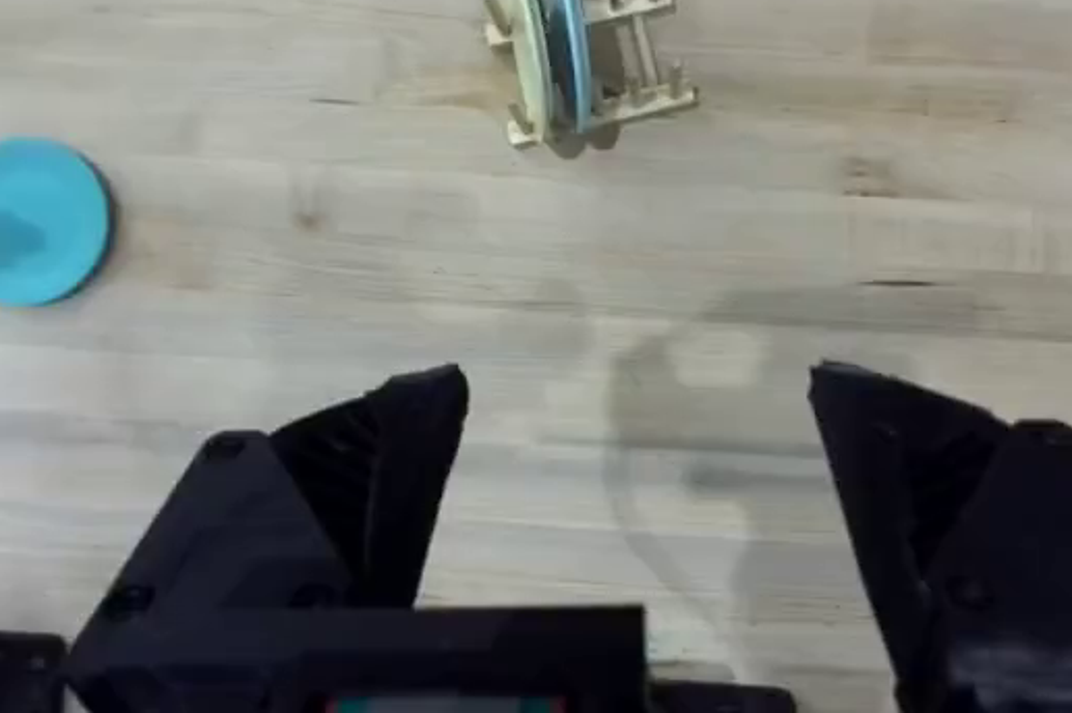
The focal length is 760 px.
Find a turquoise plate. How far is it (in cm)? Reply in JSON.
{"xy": [27, 222], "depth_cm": 52.2}
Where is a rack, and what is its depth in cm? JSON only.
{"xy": [579, 56], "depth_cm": 40.9}
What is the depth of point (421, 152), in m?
0.522
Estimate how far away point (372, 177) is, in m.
0.522
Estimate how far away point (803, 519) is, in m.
0.510
